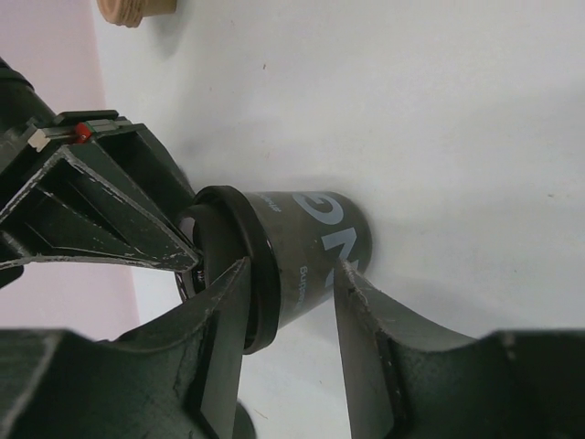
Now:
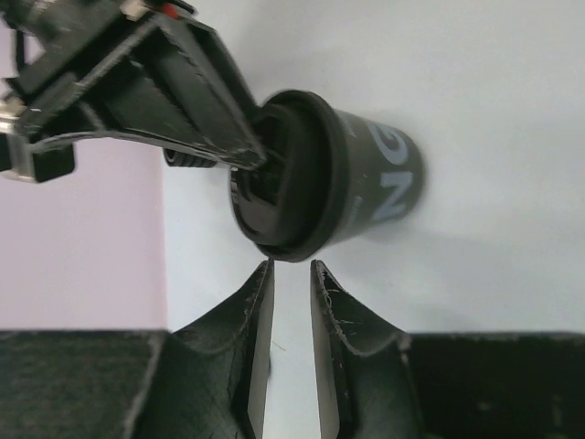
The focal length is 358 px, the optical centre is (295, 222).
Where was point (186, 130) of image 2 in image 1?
[116, 243]
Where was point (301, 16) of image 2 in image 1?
[235, 89]
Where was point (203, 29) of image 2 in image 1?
[126, 132]
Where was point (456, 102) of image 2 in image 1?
[387, 173]
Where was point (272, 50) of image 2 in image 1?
[214, 120]
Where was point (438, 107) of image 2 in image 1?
[371, 177]
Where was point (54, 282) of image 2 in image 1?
hidden
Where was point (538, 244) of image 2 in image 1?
[484, 311]
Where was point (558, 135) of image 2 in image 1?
[482, 205]
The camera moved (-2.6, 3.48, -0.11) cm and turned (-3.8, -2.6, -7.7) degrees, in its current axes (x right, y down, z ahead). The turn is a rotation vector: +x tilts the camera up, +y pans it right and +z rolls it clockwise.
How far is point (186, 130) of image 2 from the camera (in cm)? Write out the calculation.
In image 1: (116, 243)
Lens distortion: small
Corrected for the turn = (116, 243) rotated by (3.8, 2.6, 7.7) degrees = (136, 197)
Parallax in y = 197 − 130 = 67 px
Pixels from centre = 197 − 222 = -25 px
Depth = (focal length × move down − pixels from centre × move ahead) ÷ parallax = (358 × 3.48 − (-25) × (-0.11)) ÷ 67 = (1245.84 − 2.75) ÷ 67 = 1243.09 ÷ 67 = 18.6 cm
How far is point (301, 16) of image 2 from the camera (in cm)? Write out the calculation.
In image 1: (235, 89)
Lens distortion: small
Corrected for the turn = (235, 89) rotated by (3.8, 2.6, 7.7) degrees = (270, 56)
Parallax in y = 56 − 16 = 40 px
Pixels from centre = 56 − 222 = -166 px
Depth = (focal length × move down − pixels from centre × move ahead) ÷ parallax = (358 × 3.48 − (-166) × (-0.11)) ÷ 40 = (1245.84 − 18.26) ÷ 40 = 1227.58 ÷ 40 = 30.7 cm
